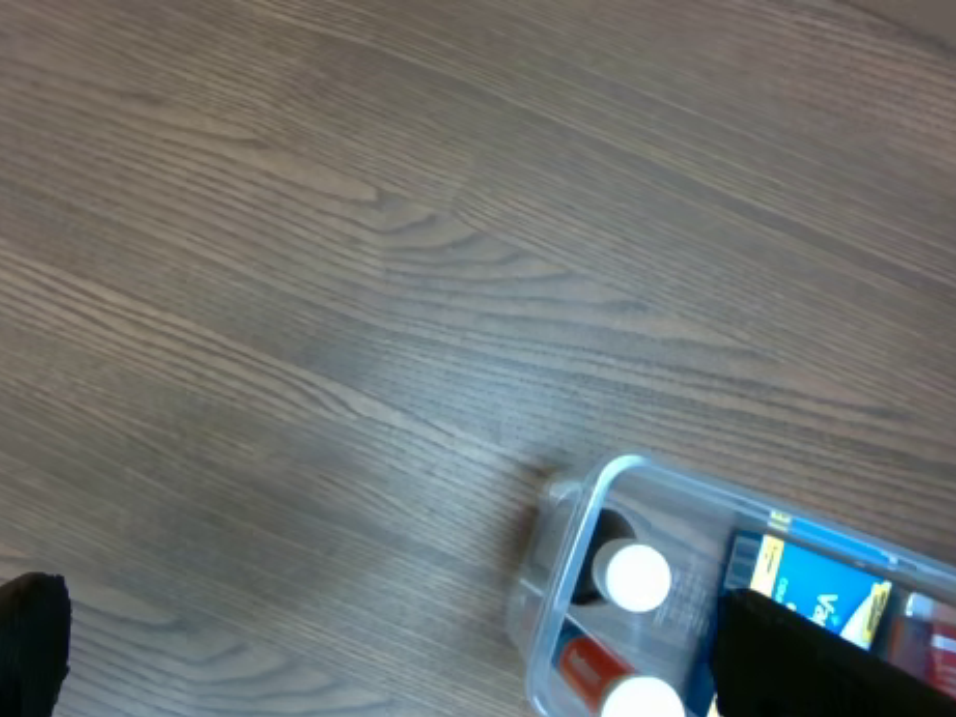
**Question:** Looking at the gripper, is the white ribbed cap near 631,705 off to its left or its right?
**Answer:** Right, I think.

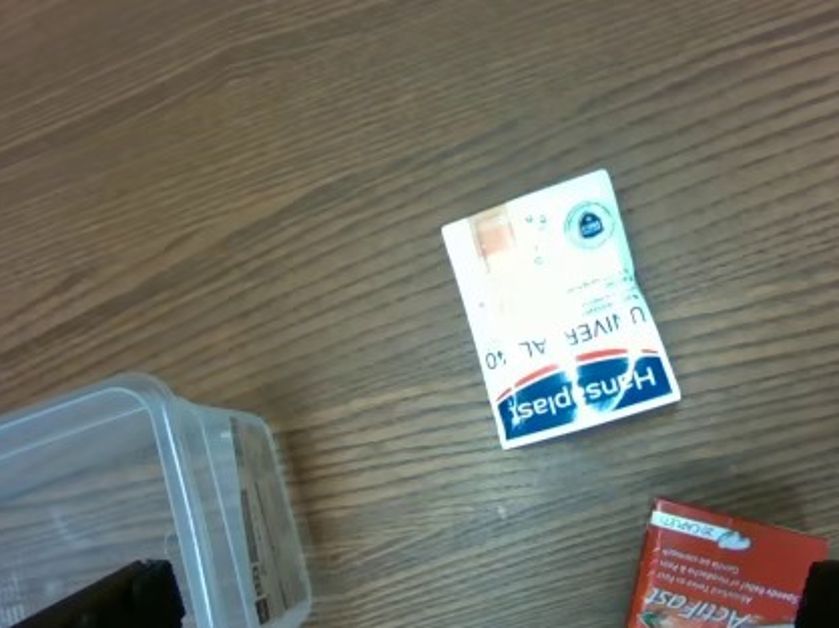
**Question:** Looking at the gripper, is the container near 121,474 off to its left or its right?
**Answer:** Left, I think.

